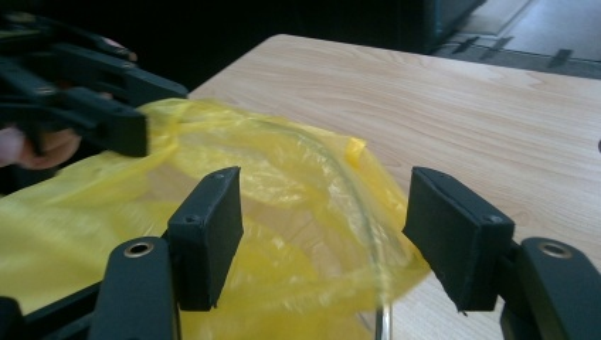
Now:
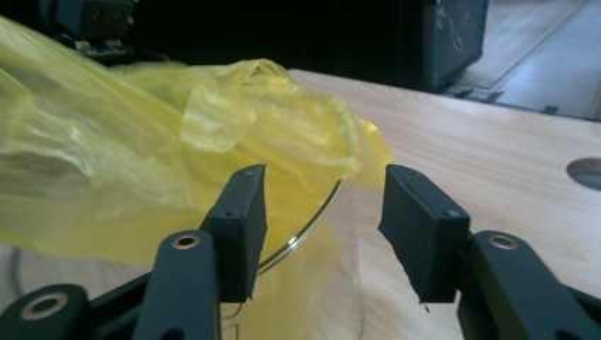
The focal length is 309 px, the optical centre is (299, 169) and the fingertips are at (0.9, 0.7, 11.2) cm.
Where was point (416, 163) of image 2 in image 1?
[421, 144]
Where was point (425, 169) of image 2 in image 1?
[432, 151]
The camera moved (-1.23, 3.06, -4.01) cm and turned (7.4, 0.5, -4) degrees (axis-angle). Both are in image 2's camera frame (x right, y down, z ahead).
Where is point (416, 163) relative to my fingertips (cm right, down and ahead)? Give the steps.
In image 1: (421, 144)
Lens distortion: small
Corrected for the turn = (421, 144) rotated by (-7.4, -0.5, 4) degrees = (418, 192)
Parallax in y = 192 - 163 = 29 px
Pixels from centre = 192 - 169 = 23 px
Depth = (focal length · move down - pixels from centre · move ahead) / parallax = (309 · 3.06 - 23 · (-4.01)) / 29 = (945.54 - (-92.23)) / 29 = 1037.77 / 29 = 35.8 cm
Right of the camera = (x - centre x) · depth / focal length = (416 - 299) · 35.8 / 309 = 13.6 cm
Down from the camera = (y - centre y) · depth / focal length = (163 - 169) · 35.8 / 309 = -0.7 cm
Offset = (right, down, depth) - fingertips = (13.6, -0.7, 35.8) - (0.9, 0.7, 11.2) = (12.7, -1.4, 24.6) cm
Between the fingers? no
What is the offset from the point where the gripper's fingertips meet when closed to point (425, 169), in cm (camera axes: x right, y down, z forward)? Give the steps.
In image 1: (432, 151)
Lens distortion: small
Corrected for the turn = (432, 151) rotated by (-7.4, -0.5, 4) degrees = (429, 200)
Parallax in y = 200 - 169 = 31 px
Pixels from centre = 200 - 169 = 31 px
Depth = (focal length · move down - pixels from centre · move ahead) / parallax = (309 · 3.06 - 31 · (-4.01)) / 31 = (945.54 - (-124.31)) / 31 = 1069.85 / 31 = 34.5 cm
Right of the camera = (x - centre x) · depth / focal length = (425 - 299) · 34.5 / 309 = 14.1 cm
Down from the camera = (y - centre y) · depth / focal length = (169 - 169) · 34.5 / 309 = 0.0 cm
Offset = (right, down, depth) - fingertips = (14.1, 0.0, 34.5) - (0.9, 0.7, 11.2) = (13.2, -0.7, 23.3) cm
Between the fingers? no
